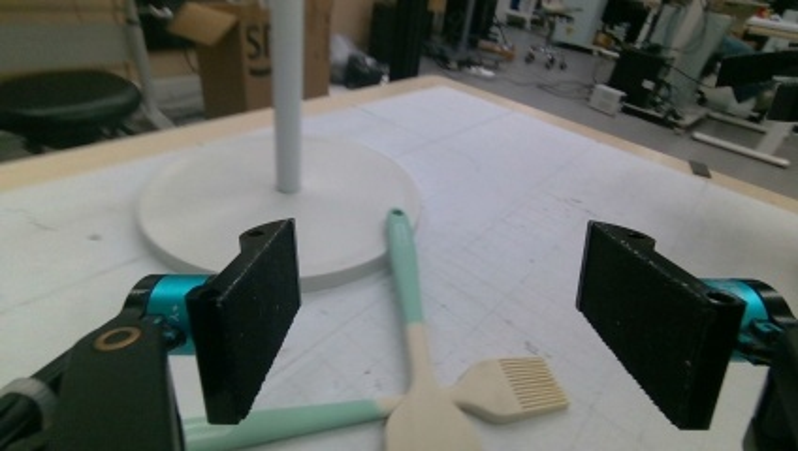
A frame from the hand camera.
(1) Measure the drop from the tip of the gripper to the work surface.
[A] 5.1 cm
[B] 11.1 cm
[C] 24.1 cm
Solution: B
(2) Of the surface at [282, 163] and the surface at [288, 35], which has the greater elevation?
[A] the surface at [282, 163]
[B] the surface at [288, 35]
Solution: B
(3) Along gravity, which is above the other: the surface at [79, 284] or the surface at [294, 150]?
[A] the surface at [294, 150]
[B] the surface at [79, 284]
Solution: A
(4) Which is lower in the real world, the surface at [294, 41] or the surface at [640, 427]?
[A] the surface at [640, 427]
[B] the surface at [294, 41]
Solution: A
